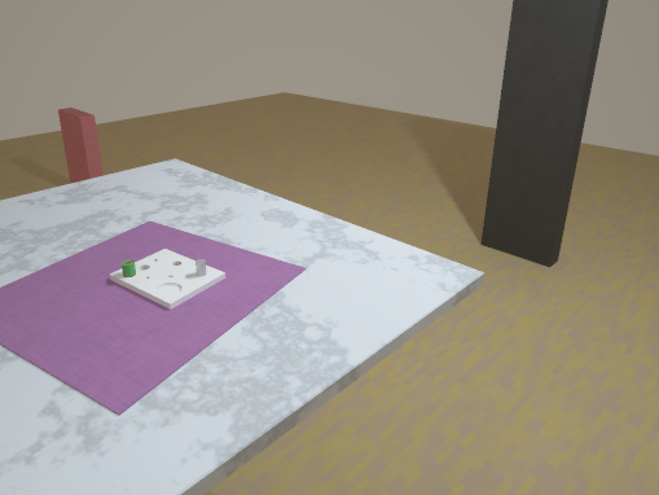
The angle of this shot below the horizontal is 26 deg.
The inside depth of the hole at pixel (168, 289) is 0.4 centimeters.
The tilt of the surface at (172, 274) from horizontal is 0 deg.
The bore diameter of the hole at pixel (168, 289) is 4.5 centimeters.
